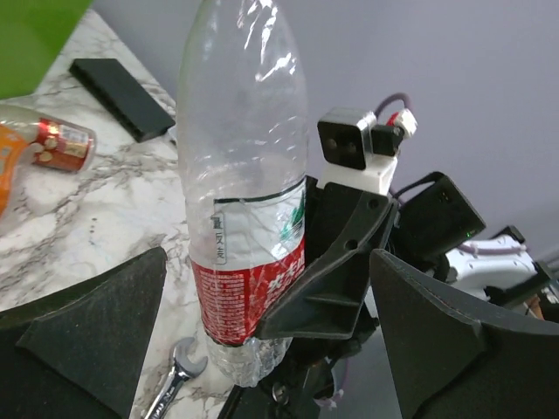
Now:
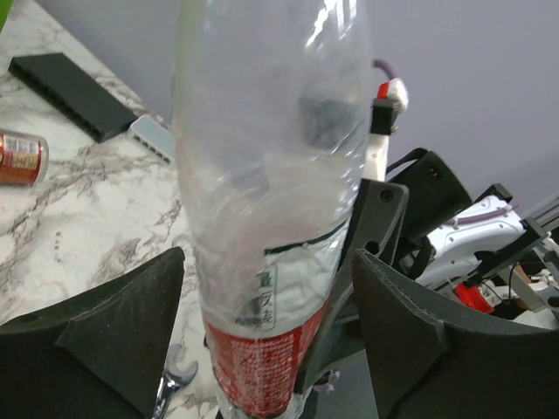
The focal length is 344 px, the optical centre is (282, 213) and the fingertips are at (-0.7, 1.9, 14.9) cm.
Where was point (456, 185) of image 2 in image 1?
[466, 209]
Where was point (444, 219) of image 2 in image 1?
[457, 241]
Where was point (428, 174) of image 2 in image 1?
[440, 197]
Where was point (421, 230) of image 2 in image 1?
[434, 250]
